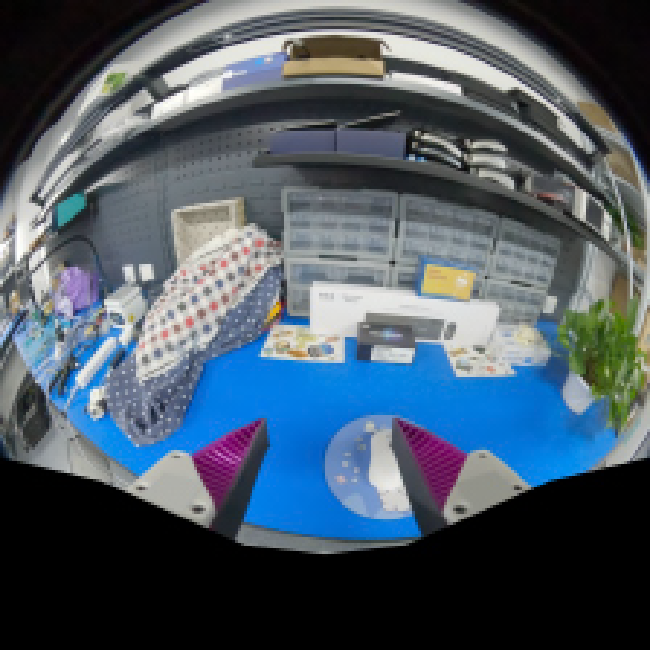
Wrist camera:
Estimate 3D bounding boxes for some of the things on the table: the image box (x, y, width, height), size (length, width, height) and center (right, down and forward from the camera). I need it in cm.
1. round mouse pad: [325, 415, 87, 104], [20.7, 13.0, 3.6], [6.6, 22.6, 37.1] cm

